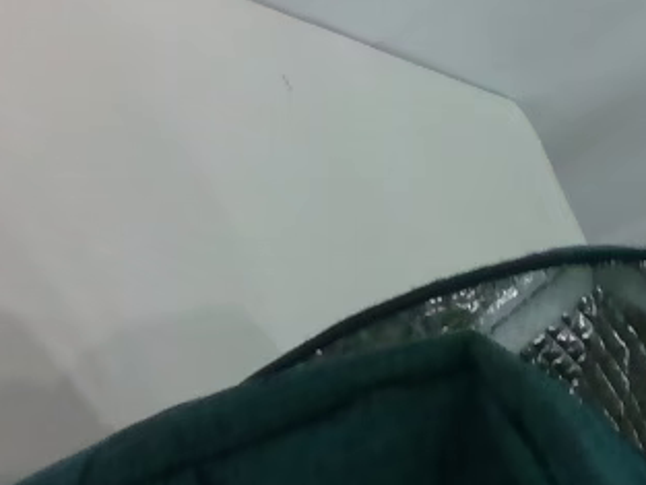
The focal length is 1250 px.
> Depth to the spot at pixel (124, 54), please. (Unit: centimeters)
The depth is 47.5 cm.
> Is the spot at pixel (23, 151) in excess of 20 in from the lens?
No
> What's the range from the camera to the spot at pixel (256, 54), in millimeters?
It's roughly 564 mm from the lens.
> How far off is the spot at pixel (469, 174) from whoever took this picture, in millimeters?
Depth: 717 mm.
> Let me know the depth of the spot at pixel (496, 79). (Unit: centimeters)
79.6 cm.
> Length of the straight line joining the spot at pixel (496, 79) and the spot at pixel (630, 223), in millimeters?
They're about 613 mm apart.
